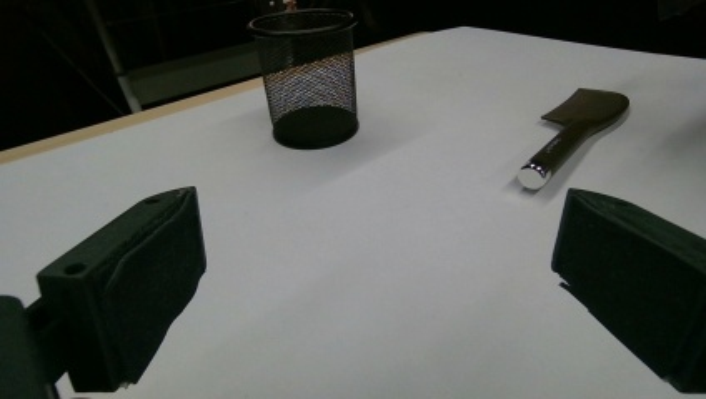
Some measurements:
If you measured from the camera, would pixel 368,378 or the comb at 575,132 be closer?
pixel 368,378

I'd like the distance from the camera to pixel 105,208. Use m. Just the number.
0.268

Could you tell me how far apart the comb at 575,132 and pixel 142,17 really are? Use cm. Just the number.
165.2

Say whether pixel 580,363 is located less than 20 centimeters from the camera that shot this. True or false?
true

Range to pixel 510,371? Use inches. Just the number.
6.1

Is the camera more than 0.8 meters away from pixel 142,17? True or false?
true

